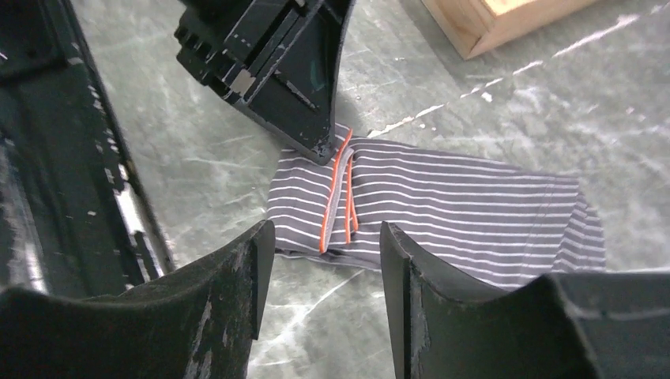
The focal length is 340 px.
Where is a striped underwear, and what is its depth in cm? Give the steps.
Position in the image: (503, 219)
Opposite edges: (271, 184), (602, 234)
Size in pixels = √((602 − 271)² + (234 − 184)²) = 335 px
Actual size ≈ 22.5 cm
Depth = focal length × actual size / size in pixels = 340 × 22.5 / 335 = 22.8 cm
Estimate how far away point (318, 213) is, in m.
0.202
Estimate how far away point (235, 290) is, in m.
0.094
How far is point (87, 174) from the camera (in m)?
0.221
